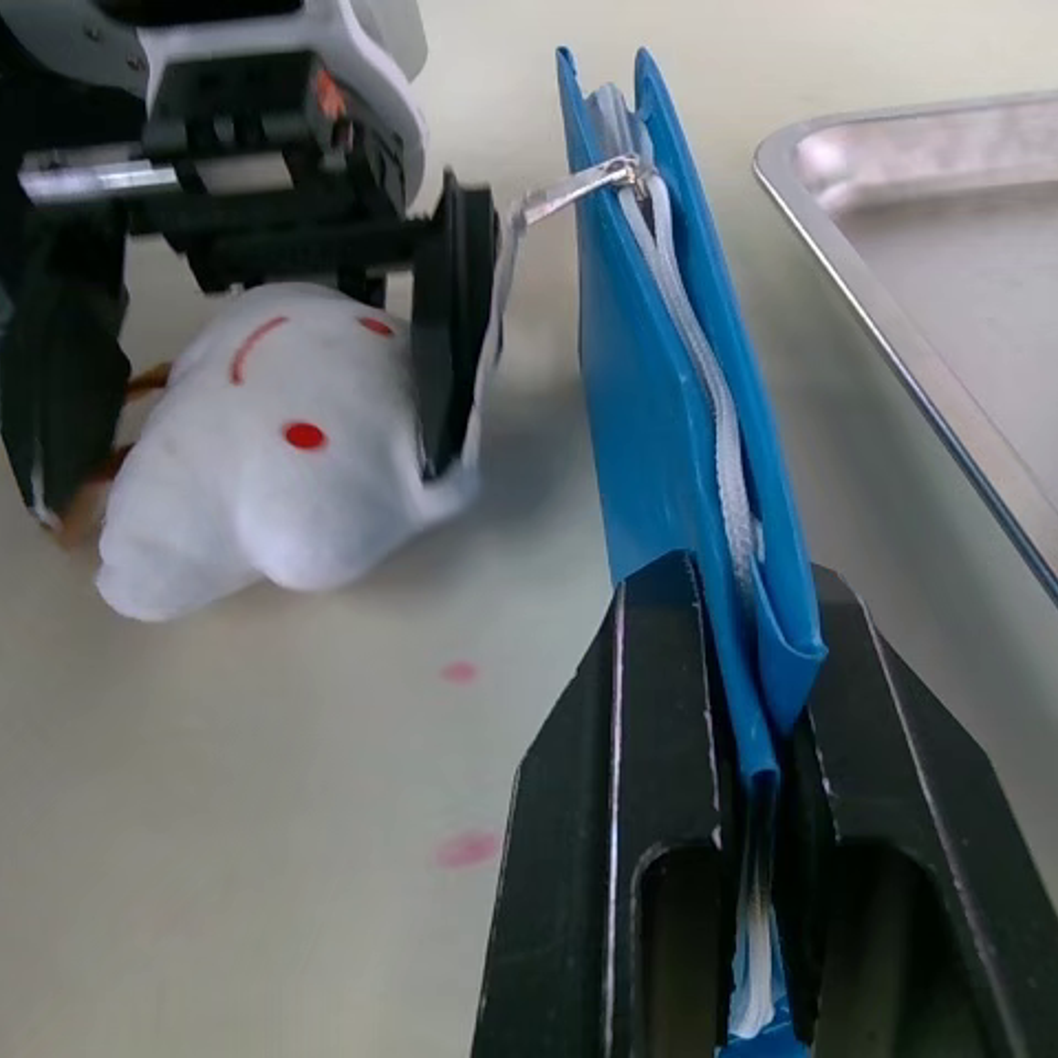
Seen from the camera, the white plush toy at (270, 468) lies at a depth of 159 millimeters.
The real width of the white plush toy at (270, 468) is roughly 64 millimeters.
